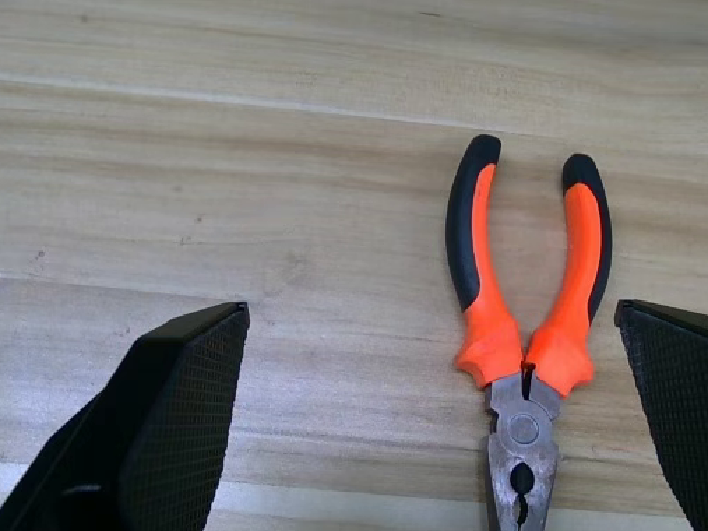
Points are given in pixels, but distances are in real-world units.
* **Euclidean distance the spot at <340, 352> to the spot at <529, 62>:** 16cm
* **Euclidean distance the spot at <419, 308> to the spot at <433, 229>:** 3cm
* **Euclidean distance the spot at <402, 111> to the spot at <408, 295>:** 8cm
